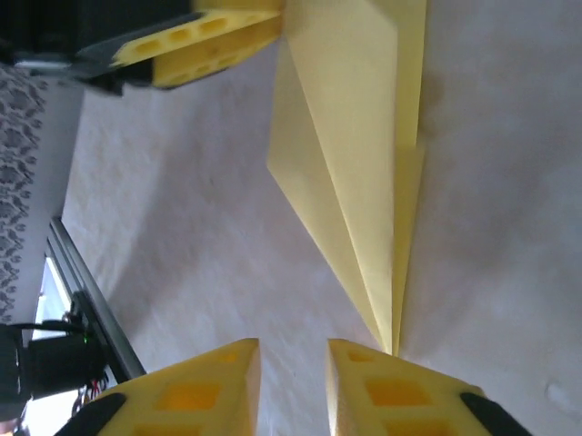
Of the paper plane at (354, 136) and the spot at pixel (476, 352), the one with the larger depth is the paper plane at (354, 136).
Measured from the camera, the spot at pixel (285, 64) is 22.2 centimeters away.
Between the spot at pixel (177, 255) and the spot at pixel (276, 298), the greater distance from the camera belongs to the spot at pixel (177, 255).
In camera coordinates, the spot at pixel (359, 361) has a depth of 7.6 centimeters.
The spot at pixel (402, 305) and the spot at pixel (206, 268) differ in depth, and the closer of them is the spot at pixel (402, 305).
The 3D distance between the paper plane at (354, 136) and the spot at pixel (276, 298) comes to 10.5 centimeters.
